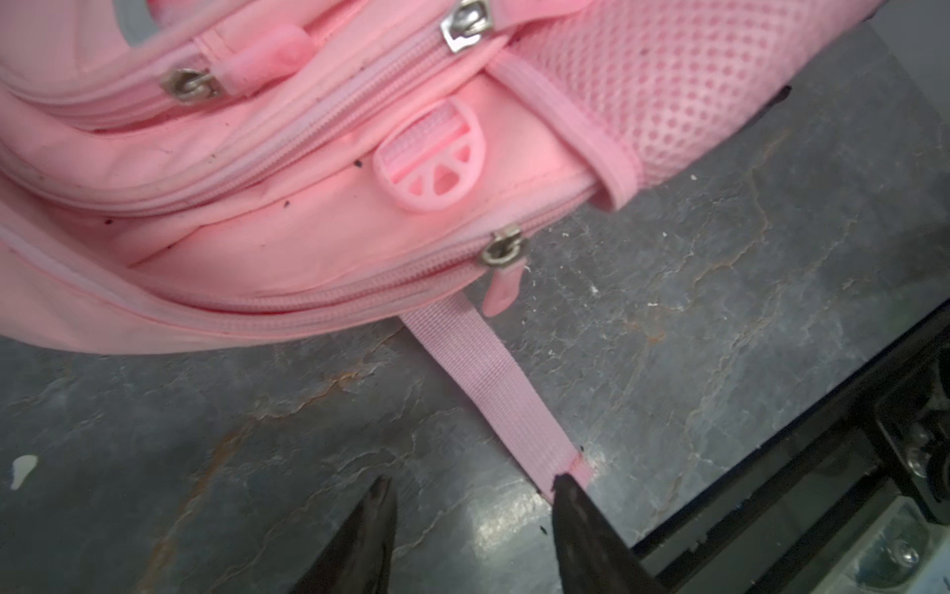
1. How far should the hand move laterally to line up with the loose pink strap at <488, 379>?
About 0.8 cm right.
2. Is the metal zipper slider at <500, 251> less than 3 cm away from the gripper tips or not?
No
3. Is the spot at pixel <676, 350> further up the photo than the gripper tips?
Yes.
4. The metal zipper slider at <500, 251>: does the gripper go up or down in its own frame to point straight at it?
It's up in the gripper's frame.
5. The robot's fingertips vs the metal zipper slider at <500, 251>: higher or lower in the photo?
In the photo, the robot's fingertips appear lower than the metal zipper slider at <500, 251>.
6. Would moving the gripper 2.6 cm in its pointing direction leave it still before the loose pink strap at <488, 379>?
Yes
